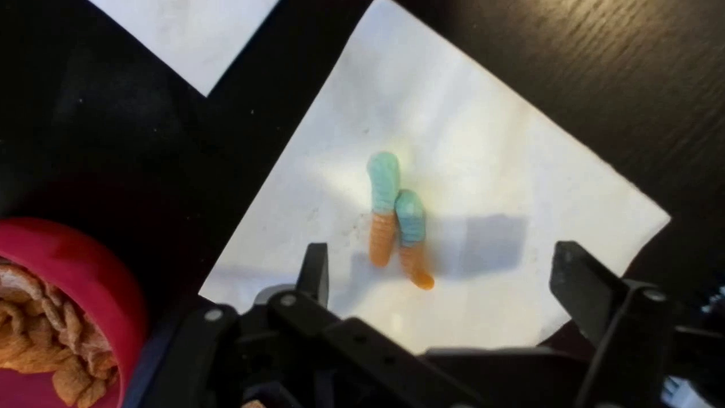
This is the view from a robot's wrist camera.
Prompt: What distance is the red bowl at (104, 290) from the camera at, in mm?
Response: It's about 184mm away.

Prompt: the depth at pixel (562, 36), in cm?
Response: 16.5cm or so.

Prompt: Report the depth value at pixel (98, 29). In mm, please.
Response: I'd say 171mm.

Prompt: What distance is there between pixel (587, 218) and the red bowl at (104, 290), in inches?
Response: Around 8.7in, point to point.

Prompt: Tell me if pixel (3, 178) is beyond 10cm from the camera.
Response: yes

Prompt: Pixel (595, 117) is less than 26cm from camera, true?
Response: yes

